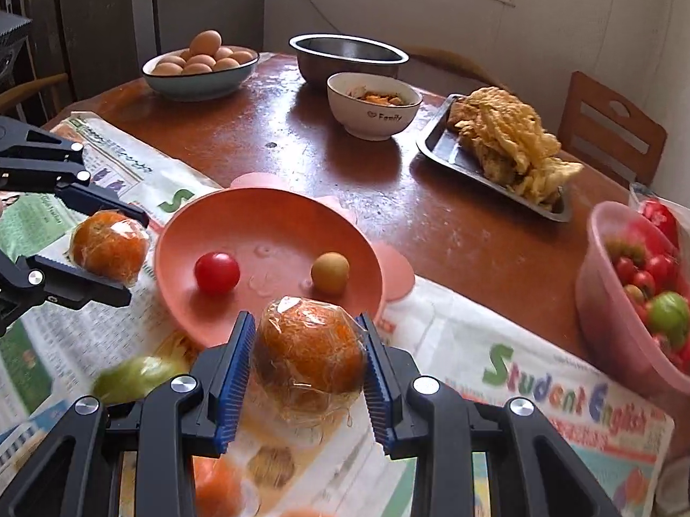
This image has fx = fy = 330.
1. Set the gripper width for the cherry tomato: how wide is it (m)? Round it.
0.03 m or so.
2. Determine whether the small brown fruit is wider than 0.058 m.
No.
3. Which is closer to the camera if you compare the cherry tomato and the bench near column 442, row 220?
The cherry tomato sits closer.
4. I'd like the distance from the camera to the newspaper. Answer in m. Round it.
0.18 m from the camera.
5. Distance of the bench relative to the newspaper near column 512, row 370 (m)? Round it.
About 0.15 m, straight-line.
